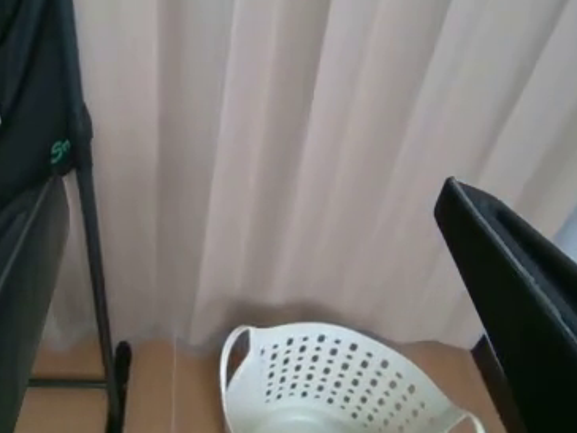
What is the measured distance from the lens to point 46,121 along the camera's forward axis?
679 millimetres

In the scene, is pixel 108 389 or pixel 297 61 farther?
pixel 108 389

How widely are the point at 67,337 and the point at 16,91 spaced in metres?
0.87

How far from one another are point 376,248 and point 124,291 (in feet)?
1.99

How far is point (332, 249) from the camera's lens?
3.809 ft

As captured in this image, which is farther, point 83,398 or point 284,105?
point 83,398

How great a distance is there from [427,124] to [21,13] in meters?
0.69

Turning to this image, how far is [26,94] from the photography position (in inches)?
24.83

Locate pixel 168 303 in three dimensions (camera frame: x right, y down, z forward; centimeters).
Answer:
(-30.8, 22.3, 127.2)

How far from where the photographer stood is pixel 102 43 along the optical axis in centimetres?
81.1

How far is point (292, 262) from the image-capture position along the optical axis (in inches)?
46.56

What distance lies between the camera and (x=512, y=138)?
1.00 metres

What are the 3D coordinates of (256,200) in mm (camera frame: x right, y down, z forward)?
(-71, -32, 1054)

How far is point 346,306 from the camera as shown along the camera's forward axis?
1302mm

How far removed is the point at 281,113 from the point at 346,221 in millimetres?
298

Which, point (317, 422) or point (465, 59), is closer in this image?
point (465, 59)

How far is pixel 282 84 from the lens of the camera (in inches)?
34.77

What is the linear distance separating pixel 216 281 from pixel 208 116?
1.485 ft

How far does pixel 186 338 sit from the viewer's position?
1.35m

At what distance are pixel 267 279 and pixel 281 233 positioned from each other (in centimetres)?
15.5

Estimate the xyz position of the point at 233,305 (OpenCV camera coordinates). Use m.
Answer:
(-0.142, 0.225, 1.283)
